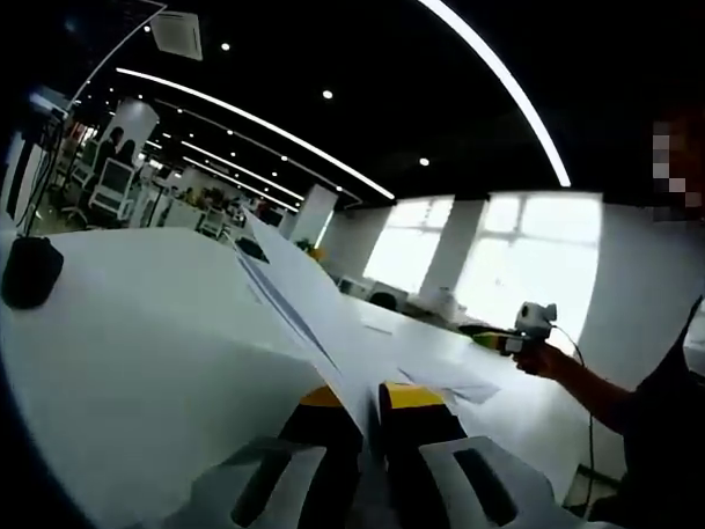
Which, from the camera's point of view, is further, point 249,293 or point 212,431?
point 249,293

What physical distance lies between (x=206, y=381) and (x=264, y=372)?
67 millimetres

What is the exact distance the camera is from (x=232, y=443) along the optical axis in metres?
0.095

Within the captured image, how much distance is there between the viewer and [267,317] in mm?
369

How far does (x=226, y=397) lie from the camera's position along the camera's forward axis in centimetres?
13.5

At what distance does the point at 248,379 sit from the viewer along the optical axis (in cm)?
17.3

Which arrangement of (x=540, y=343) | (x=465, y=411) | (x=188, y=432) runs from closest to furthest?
(x=188, y=432), (x=465, y=411), (x=540, y=343)

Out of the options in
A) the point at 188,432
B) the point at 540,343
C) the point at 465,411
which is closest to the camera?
the point at 188,432

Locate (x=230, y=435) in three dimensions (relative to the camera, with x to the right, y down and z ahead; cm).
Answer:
(-7.1, 9.7, 10.2)

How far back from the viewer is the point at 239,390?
0.151 m

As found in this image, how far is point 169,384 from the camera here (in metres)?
0.110

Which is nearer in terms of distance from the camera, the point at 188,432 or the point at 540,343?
the point at 188,432

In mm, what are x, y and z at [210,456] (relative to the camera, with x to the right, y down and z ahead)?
(-73, 95, 77)

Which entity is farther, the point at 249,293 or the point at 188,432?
the point at 249,293

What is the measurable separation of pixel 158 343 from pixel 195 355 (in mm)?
35

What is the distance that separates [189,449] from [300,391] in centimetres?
12.9

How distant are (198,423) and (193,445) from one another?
0.019 meters

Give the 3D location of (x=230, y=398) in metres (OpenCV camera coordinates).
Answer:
(-0.086, 0.093, 0.136)

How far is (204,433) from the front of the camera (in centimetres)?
9.1

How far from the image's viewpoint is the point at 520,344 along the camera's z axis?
39.0cm

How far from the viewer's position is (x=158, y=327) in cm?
16.3

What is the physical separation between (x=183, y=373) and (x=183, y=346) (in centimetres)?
4.0

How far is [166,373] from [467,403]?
1.256 feet
